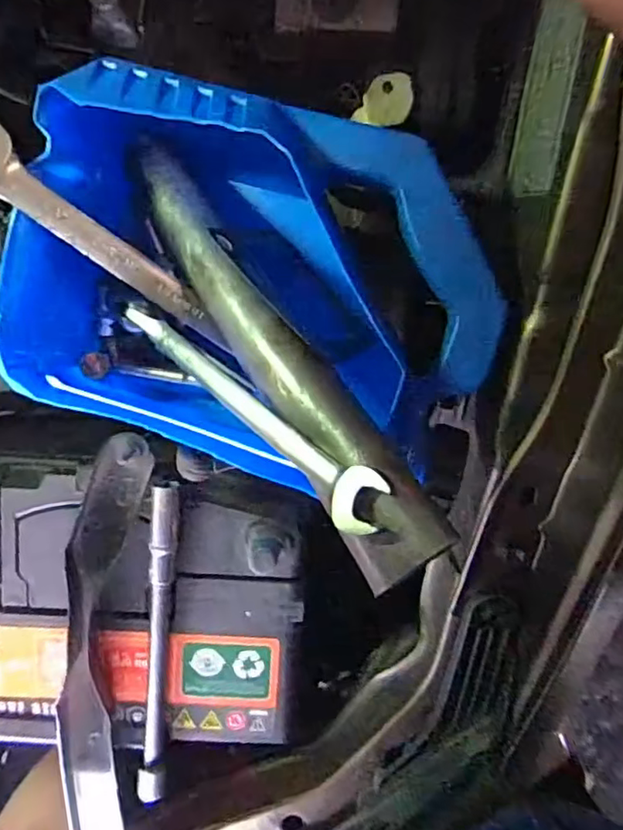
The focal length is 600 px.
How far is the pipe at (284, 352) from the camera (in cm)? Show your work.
Edges: (156, 146), (409, 575)
Physical size ≈ 21.6 cm
Size in the image = √((409 − 156)² + (575 − 146)²) = 498 px
Depth = focal length × physical size ÷ size in the image = 600 × 21.6 ÷ 498 = 26.0 cm
